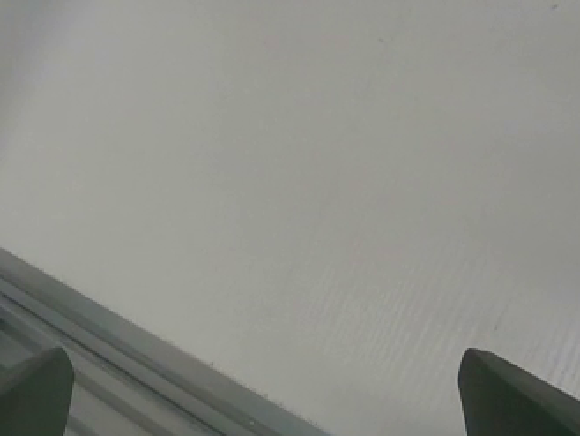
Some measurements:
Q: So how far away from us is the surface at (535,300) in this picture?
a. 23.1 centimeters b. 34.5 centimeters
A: b
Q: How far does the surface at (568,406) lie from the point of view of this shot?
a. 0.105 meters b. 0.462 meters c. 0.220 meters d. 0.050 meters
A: a
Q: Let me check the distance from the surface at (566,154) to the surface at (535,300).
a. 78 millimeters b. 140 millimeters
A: a
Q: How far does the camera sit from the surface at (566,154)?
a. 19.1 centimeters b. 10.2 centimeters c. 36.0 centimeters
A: c
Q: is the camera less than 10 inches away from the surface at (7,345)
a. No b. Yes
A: a
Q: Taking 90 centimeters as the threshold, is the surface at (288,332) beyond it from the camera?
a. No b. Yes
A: a
